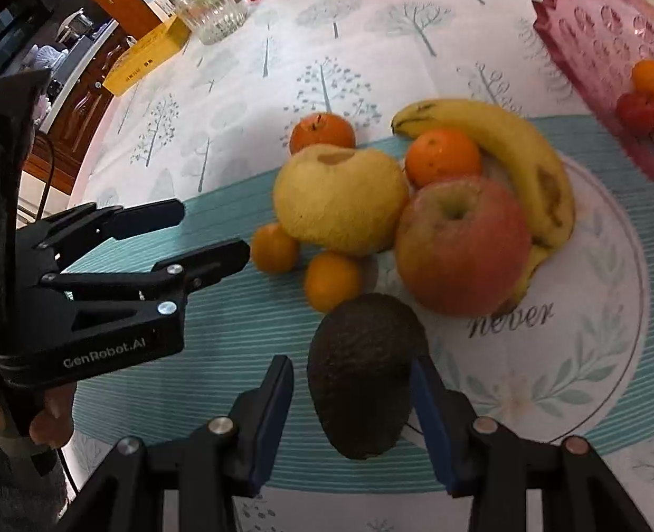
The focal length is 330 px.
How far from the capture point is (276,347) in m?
0.199

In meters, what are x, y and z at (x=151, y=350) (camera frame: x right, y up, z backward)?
(-0.066, -0.030, -0.104)

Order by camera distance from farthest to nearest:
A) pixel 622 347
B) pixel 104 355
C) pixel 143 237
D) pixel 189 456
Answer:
1. pixel 143 237
2. pixel 622 347
3. pixel 104 355
4. pixel 189 456

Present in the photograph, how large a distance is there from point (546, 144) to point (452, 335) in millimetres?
125

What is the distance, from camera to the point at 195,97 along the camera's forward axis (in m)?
0.334

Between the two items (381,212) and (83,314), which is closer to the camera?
(83,314)

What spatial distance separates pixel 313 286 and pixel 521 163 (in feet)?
0.443

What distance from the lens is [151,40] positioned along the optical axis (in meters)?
0.402

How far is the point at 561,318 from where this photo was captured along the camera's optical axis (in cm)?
14.3

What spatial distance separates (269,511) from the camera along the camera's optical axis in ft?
0.550

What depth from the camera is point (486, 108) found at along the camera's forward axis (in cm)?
16.3

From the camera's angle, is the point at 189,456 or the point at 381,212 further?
the point at 381,212

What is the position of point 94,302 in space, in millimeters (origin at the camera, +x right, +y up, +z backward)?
(-91, -13, -101)

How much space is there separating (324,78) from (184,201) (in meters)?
0.170

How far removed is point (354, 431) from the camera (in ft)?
0.405

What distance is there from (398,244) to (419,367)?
60 millimetres

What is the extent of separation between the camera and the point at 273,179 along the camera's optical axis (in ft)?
0.790

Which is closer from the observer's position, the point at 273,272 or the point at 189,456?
the point at 189,456

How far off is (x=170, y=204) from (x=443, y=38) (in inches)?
10.73

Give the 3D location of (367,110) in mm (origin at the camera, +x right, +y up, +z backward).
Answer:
(30, 123, -231)

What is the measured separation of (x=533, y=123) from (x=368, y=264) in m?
0.159

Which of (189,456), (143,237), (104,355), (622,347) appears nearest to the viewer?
(189,456)

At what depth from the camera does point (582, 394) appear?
0.125 metres
